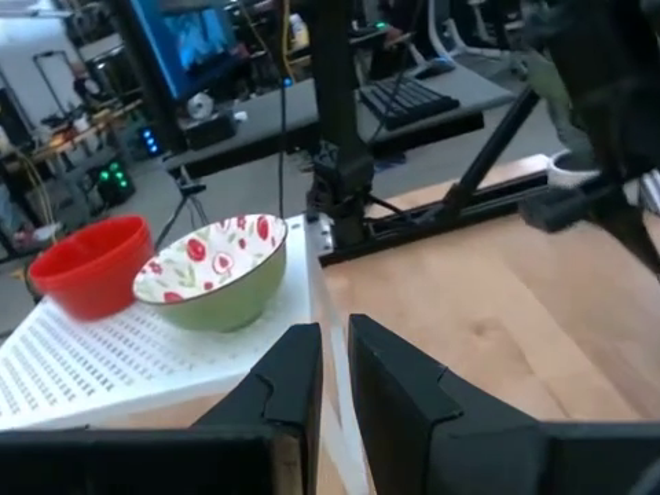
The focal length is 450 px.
how far left or right do the fingers have to go to be in line with the top bowl at (x=242, y=242)
Report lengths in centimetres.
=> Roughly 4.9 cm to the left.
fingertips to the top bowl at (x=242, y=242), forward component along the gripper's axis only in centimetres?
=> About 26.7 cm along the axis.
